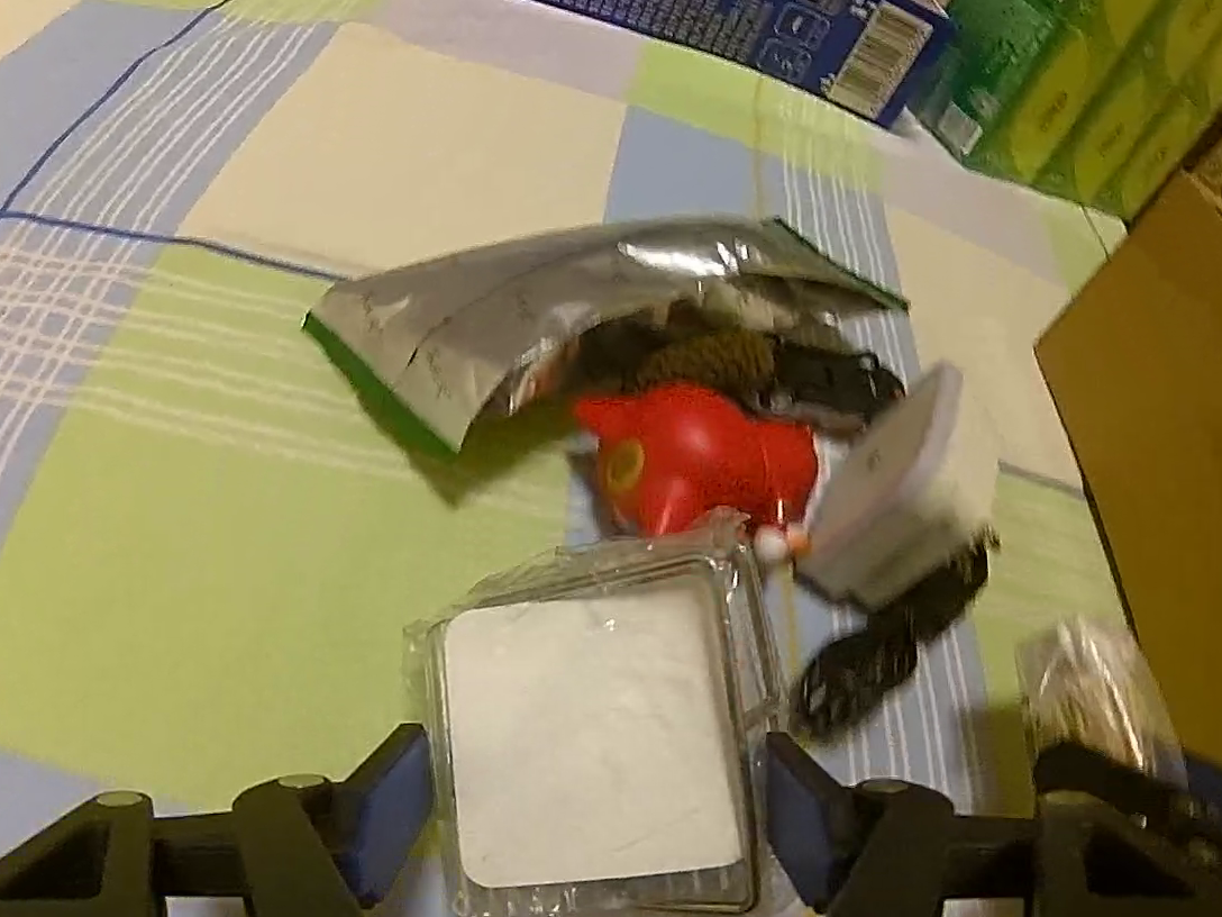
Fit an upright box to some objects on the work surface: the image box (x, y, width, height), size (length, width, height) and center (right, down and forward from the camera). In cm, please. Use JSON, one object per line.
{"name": "red toy figurine", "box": [574, 383, 244, 154], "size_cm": [6.7, 3.7, 4.0], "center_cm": [2.2, 0.9, 23.1]}

